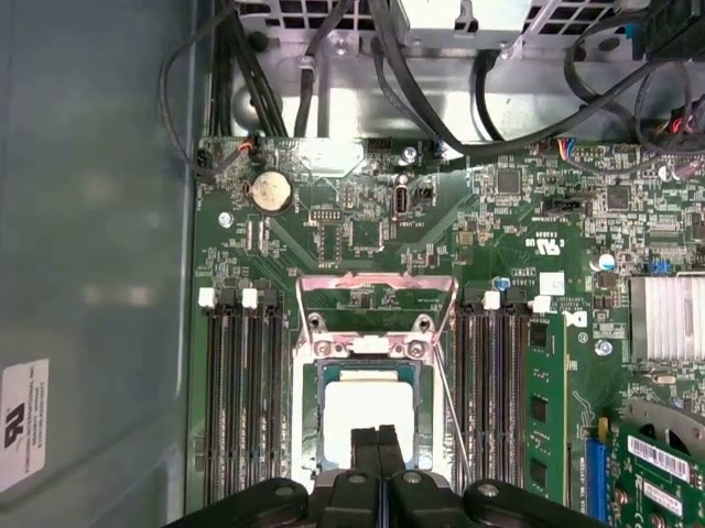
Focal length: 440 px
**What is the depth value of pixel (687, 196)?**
Roughly 22.8 centimetres from the viewpoint.

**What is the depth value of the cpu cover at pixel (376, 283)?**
Roughly 22.4 centimetres from the viewpoint.

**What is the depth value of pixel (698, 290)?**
Roughly 21.6 centimetres from the viewpoint.

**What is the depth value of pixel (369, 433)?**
Roughly 14.9 centimetres from the viewpoint.

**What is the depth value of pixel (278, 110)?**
Roughly 24.0 centimetres from the viewpoint.

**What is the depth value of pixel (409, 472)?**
Roughly 11.2 centimetres from the viewpoint.

